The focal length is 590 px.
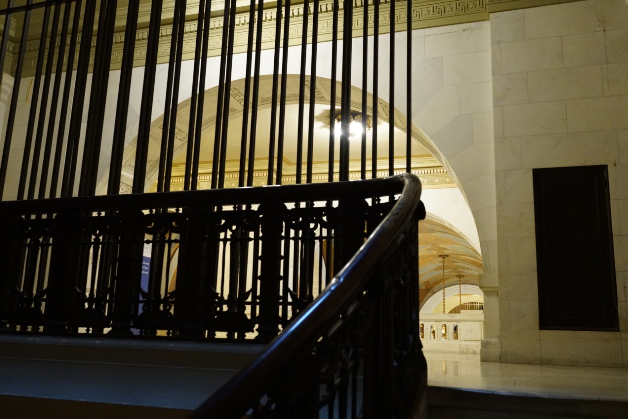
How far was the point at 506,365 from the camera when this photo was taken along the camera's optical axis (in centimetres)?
561

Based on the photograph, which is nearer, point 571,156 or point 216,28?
point 571,156

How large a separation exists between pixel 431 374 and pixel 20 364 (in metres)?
2.44

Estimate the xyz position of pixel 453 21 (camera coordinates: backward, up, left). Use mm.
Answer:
(-7570, 2432, -1806)

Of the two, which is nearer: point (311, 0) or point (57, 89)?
point (57, 89)

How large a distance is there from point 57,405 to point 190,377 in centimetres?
58

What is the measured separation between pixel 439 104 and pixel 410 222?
16.9ft

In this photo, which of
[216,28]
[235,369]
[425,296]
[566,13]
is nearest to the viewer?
[235,369]

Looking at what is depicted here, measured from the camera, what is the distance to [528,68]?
687cm

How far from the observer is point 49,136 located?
4.58 meters

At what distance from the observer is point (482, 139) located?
7.09m

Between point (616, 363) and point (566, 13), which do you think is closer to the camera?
point (616, 363)

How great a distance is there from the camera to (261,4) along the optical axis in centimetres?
436

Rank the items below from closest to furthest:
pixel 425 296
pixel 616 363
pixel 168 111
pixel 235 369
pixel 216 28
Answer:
pixel 235 369 < pixel 168 111 < pixel 616 363 < pixel 216 28 < pixel 425 296

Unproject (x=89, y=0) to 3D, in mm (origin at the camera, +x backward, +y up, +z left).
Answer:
(-4883, 1742, 1868)

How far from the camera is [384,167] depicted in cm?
1363

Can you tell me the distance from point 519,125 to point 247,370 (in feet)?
19.7

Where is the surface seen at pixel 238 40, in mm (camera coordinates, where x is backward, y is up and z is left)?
(-8461, 2441, 1090)

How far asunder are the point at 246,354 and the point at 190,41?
673cm

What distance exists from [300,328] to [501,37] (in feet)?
21.1

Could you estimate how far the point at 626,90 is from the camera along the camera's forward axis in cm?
641

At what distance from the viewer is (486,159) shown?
7020 millimetres

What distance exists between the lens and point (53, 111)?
4.55 m
